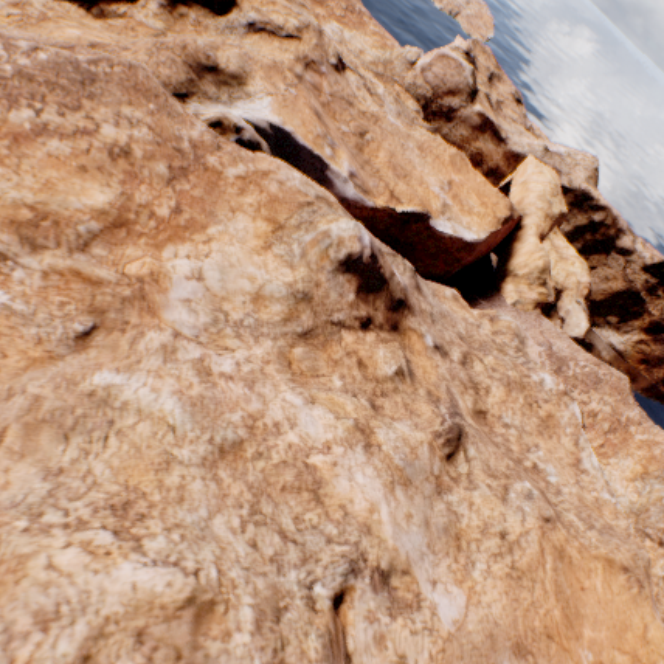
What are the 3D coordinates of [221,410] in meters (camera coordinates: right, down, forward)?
(-3.36, 2.52, 15.76)

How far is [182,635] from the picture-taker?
9713mm

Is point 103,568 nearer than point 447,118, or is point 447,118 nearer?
point 103,568

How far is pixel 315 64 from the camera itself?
1419 inches

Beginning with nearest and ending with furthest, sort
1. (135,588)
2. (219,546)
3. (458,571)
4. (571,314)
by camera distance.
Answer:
(135,588) < (219,546) < (458,571) < (571,314)

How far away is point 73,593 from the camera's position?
957 cm

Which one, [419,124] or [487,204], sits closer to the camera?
[487,204]

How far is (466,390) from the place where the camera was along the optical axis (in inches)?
923

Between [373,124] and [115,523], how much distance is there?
34758 millimetres

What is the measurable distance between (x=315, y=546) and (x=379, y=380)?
835cm

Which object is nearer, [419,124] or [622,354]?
[419,124]

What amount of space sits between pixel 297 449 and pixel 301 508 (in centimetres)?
195

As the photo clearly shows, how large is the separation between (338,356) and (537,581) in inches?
437

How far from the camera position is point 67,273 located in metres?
16.8

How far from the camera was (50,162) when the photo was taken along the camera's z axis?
18.5 metres

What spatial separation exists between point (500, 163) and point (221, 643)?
52.7 metres

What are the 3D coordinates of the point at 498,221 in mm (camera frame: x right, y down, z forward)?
(13274, -8528, 39092)

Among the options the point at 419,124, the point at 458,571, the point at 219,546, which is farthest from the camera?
the point at 419,124

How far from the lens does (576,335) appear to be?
141ft

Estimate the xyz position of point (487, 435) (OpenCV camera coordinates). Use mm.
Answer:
(7288, 4815, 21924)

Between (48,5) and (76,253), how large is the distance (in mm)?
17732

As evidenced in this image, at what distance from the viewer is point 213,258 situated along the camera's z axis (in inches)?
786

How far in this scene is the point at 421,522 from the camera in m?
15.7
